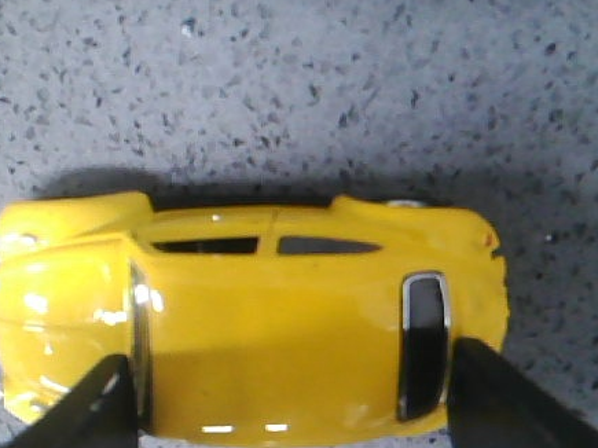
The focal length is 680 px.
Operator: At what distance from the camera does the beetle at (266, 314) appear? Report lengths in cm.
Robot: 11.1 cm.
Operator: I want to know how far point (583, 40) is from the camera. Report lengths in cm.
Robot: 14.0 cm.
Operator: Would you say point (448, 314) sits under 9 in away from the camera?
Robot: Yes.
